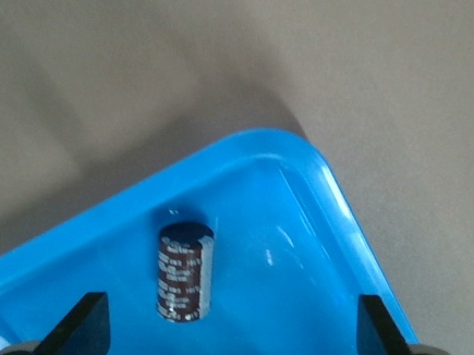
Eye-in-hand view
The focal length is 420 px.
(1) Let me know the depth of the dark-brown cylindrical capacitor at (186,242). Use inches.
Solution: 8.4 in
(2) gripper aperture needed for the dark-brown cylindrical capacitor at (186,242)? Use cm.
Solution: 2.6 cm
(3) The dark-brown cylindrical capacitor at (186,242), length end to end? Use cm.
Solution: 5.2 cm
